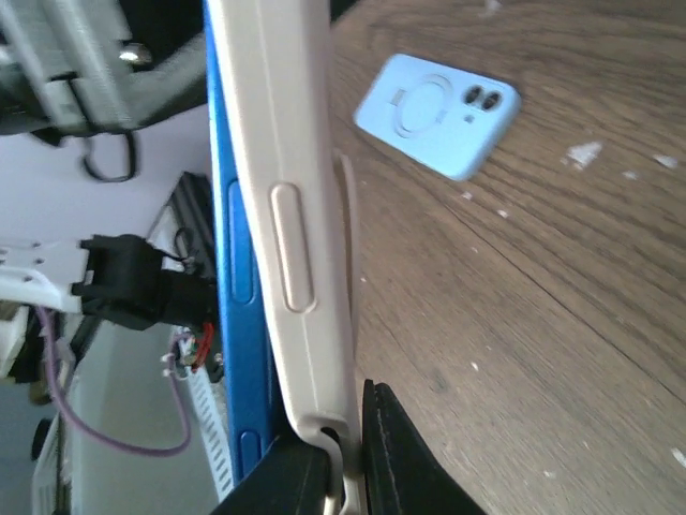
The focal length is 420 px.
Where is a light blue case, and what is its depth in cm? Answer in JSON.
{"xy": [422, 106], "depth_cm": 34.4}
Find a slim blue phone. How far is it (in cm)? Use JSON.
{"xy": [253, 396], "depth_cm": 6.6}
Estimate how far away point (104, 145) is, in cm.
64.8
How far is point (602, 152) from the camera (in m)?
0.246
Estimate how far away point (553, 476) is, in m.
0.219
